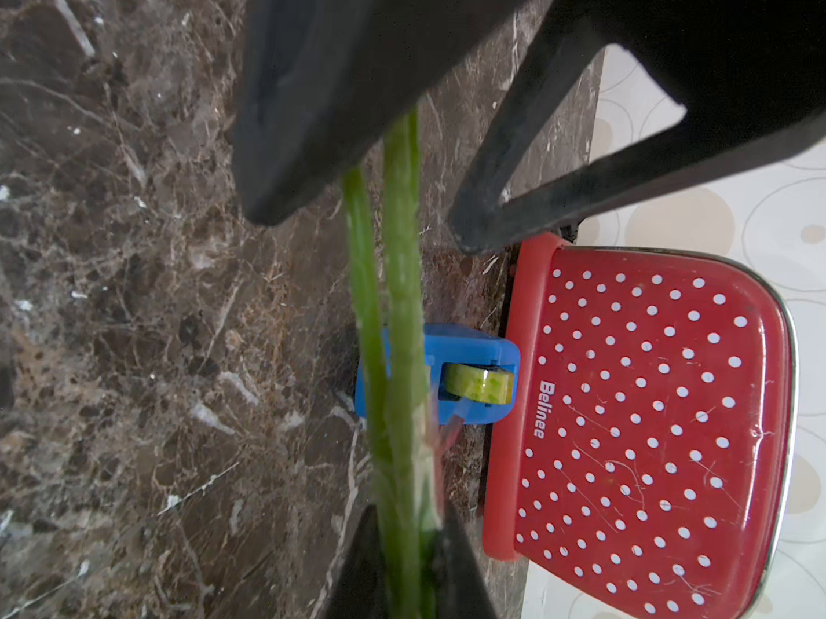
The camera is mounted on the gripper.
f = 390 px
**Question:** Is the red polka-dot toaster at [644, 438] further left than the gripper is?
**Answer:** Nope

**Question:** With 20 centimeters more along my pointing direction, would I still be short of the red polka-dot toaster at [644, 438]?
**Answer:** Nope

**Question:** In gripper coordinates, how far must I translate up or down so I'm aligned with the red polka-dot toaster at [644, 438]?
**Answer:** Down by 11.0 centimeters

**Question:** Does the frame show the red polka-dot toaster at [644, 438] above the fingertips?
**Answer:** Yep

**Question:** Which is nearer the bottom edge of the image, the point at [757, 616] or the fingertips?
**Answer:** The point at [757, 616]

